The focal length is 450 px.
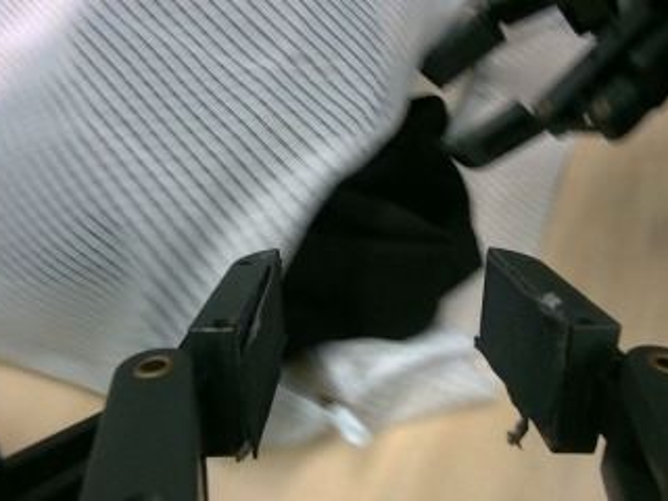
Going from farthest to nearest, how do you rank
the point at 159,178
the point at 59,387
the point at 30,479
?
the point at 59,387, the point at 159,178, the point at 30,479

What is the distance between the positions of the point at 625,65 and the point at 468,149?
2.68 inches

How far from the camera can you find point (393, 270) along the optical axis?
0.221 metres

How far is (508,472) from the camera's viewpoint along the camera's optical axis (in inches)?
8.15

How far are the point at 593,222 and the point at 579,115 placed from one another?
0.117m

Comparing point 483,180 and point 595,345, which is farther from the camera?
point 483,180

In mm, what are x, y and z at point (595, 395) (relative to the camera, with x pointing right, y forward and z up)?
(42, 71, -23)

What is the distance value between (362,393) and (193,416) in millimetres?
182

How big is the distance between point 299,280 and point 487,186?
150 mm

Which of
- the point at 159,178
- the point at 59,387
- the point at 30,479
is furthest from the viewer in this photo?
the point at 59,387

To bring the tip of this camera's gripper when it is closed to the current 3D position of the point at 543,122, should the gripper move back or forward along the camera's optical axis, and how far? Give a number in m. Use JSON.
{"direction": "forward", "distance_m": 0.074}

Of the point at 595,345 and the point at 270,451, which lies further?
the point at 270,451

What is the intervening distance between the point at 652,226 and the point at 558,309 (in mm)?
255

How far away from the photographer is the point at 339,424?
0.219 m

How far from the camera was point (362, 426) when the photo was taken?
21.8cm

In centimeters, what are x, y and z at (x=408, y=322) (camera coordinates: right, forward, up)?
(3.9, 23.5, -3.7)

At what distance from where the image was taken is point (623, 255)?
0.262 metres

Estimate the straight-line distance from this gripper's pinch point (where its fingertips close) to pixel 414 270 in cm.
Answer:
11.4

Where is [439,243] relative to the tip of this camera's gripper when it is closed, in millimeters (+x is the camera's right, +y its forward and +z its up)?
(40, 115, 11)

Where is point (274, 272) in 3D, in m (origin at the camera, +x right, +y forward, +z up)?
(-0.013, 0.097, -0.005)

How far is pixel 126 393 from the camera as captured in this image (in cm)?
6.3

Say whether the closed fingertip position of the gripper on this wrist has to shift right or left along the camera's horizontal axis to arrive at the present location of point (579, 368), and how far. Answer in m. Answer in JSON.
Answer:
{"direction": "right", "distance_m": 0.026}

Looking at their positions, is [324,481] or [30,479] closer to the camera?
[30,479]

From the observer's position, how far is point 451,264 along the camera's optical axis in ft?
0.806

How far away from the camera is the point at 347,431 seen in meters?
0.217

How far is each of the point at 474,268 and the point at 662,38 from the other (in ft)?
0.453

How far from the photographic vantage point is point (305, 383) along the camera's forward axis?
23.4cm
